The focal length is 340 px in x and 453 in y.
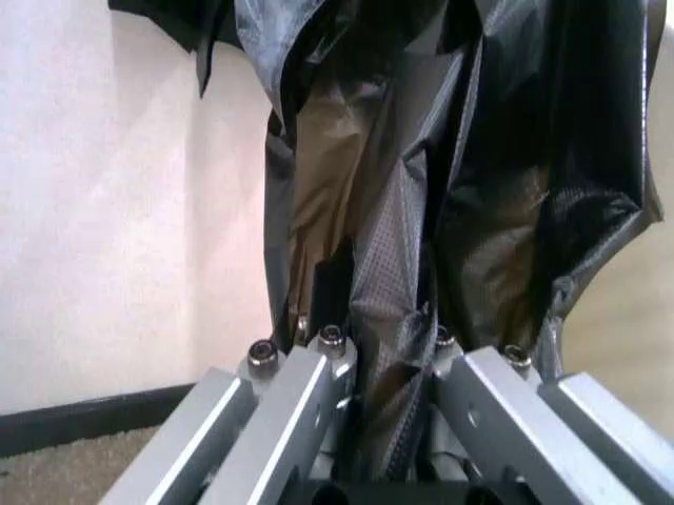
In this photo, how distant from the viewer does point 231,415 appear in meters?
0.075

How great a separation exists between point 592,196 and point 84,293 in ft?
1.354

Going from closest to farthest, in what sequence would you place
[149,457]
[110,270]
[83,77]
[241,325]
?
[149,457] < [83,77] < [110,270] < [241,325]

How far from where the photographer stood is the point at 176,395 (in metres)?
0.463

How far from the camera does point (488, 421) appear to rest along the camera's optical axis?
0.073m

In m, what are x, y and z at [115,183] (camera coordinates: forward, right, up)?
(0.311, -0.201, 0.049)

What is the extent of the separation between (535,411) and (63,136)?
34.9 centimetres

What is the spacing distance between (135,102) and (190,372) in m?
0.275

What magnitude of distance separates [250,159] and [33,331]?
25.2cm

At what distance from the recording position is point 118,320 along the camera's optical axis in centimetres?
37.4

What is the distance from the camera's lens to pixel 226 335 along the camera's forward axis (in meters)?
0.453

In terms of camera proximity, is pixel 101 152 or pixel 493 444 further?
pixel 101 152

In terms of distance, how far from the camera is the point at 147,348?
0.409 m

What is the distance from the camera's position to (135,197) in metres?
0.323

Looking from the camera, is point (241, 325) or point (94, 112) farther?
point (241, 325)

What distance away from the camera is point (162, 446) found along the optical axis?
6.5 centimetres

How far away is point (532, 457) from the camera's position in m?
0.061

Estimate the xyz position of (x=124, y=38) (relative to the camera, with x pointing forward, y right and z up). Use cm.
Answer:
(26.5, -16.4, 12.7)

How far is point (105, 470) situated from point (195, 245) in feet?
0.846

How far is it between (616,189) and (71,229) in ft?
1.280

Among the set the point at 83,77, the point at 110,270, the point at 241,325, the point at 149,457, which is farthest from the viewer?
the point at 241,325

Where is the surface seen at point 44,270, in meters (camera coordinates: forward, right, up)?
(0.318, -0.272, -0.012)

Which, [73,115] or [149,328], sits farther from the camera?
[149,328]
